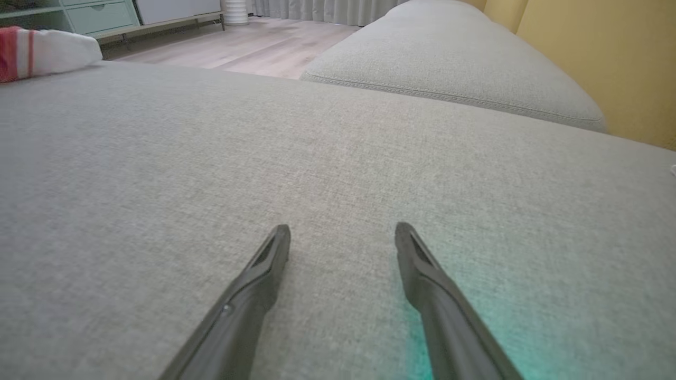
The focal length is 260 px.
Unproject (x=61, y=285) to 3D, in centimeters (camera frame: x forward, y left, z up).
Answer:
(9.4, 10.6, -2.8)

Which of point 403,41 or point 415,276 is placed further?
point 403,41

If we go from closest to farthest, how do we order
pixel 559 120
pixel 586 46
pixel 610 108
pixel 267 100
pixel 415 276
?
pixel 415 276 → pixel 267 100 → pixel 559 120 → pixel 610 108 → pixel 586 46

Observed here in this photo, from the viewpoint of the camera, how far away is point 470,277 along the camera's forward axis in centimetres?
10.3

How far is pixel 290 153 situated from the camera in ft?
0.515

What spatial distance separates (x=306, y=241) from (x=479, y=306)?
0.234 feet

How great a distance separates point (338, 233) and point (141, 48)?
269.0 centimetres

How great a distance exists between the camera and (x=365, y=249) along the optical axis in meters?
0.110

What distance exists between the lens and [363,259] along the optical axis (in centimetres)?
10.6

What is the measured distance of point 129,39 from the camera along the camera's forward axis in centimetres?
203.1

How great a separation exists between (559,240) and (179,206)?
180mm

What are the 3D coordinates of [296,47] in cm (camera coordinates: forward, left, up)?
(207.7, 33.7, 132.3)

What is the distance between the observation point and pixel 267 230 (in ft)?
0.375

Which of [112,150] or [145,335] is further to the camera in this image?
[112,150]

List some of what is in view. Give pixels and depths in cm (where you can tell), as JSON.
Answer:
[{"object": "pale green cabinet", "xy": [101, 13]}, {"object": "yellow wall", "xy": [608, 52], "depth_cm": 47.9}]

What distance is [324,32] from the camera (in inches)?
102.20

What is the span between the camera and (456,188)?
14.2cm

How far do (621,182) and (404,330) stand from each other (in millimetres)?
189
